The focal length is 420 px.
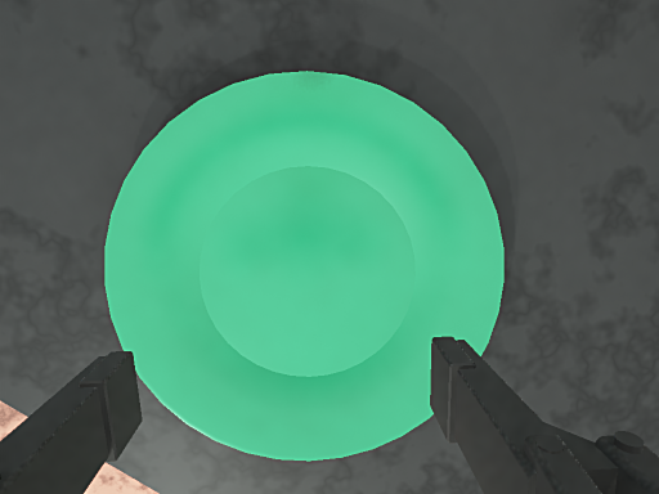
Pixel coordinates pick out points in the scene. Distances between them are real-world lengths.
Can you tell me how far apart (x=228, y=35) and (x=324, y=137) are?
7.4cm

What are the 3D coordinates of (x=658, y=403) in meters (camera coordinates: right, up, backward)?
(0.212, -0.101, -0.268)

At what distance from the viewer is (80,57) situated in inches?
8.61

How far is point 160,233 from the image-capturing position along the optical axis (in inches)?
8.83

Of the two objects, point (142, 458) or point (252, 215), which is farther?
point (142, 458)

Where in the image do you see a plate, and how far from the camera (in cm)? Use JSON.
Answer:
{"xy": [301, 264], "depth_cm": 23.8}

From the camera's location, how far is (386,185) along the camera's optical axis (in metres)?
0.23

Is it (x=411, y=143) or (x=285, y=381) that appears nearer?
(x=411, y=143)

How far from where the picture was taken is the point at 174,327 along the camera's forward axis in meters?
0.23

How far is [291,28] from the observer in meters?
0.22

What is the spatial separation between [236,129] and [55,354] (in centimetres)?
17.1

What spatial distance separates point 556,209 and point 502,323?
7.5 cm

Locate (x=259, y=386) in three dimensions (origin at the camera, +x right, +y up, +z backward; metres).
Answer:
(-0.041, -0.083, -0.245)

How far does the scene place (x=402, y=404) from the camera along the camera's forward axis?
245 millimetres

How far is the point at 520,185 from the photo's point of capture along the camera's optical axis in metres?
0.24

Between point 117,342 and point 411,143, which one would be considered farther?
point 117,342

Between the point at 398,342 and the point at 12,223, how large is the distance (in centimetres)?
22.9

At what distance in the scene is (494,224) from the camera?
22.6 cm
